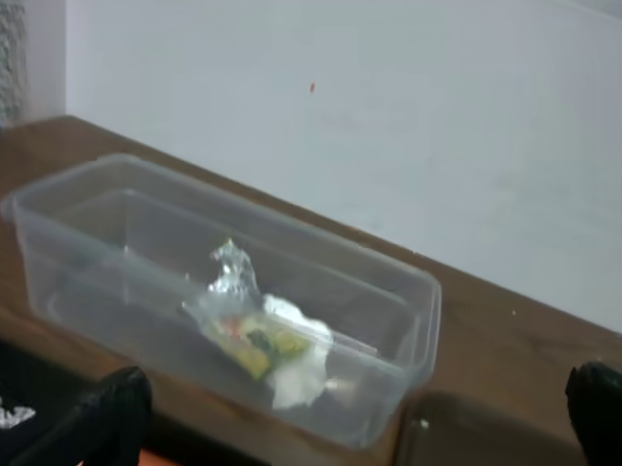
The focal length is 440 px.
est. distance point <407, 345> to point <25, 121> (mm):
599
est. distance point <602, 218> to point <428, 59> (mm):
297
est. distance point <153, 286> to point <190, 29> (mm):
422
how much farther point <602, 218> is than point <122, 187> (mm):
86
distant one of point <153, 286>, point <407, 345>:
point <407, 345>
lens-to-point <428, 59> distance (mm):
515
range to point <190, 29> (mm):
595
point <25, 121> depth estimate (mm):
648
